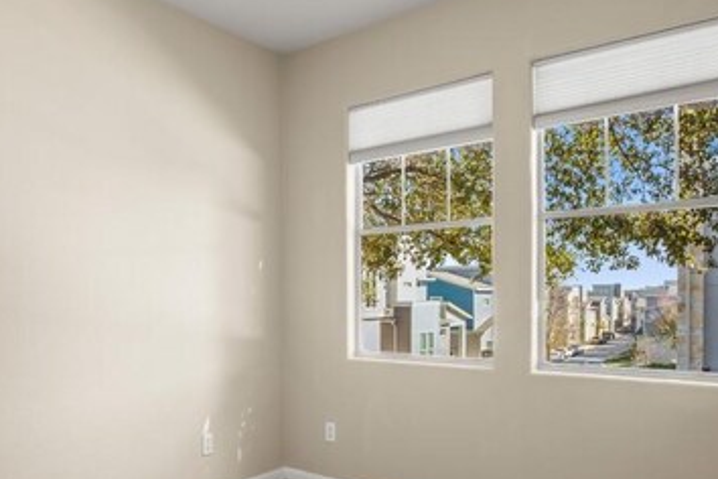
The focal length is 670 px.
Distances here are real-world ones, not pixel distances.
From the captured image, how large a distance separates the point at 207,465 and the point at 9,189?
1.91m

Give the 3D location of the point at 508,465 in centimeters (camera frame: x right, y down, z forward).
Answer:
(74, 115, 345)

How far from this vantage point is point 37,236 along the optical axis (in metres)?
2.92

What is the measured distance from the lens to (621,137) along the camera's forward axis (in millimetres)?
3363

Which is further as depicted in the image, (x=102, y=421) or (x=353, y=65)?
(x=353, y=65)

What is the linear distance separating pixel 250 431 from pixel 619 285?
2252 millimetres

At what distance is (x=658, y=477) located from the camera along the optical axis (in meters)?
3.07

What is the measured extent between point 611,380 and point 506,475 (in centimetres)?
72

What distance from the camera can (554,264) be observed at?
3.50 metres

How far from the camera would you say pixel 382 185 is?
13.7 feet

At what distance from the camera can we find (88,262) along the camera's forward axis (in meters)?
3.14

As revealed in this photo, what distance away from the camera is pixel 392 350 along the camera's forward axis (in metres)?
4.06

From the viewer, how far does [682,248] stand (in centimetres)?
319

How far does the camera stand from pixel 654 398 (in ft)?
10.2

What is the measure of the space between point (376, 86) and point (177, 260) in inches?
60.9

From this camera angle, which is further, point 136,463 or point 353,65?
point 353,65

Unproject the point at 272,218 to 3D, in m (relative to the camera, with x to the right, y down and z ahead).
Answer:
(-0.57, -0.13, 4.36)

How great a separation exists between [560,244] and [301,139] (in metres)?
1.78

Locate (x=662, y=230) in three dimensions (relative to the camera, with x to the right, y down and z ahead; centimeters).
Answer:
(135, -3, 324)

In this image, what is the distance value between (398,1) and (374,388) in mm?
2173
